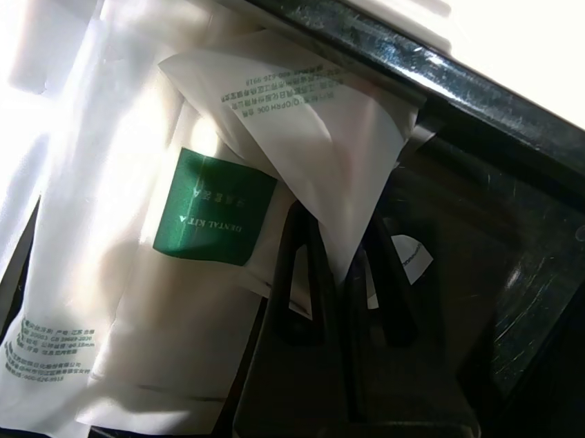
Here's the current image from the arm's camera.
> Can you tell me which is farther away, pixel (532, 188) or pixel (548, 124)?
Pixel (532, 188)
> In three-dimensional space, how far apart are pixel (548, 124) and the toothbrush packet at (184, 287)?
101 mm
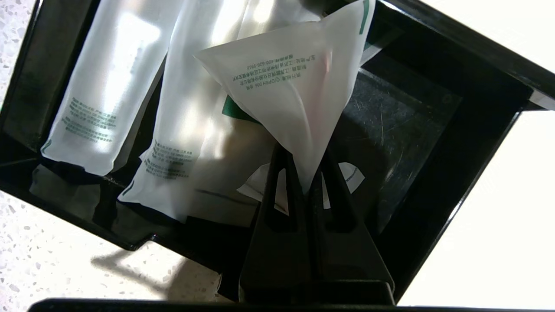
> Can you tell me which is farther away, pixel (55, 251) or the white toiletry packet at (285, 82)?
Pixel (55, 251)
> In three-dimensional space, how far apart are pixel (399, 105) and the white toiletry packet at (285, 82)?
79 mm
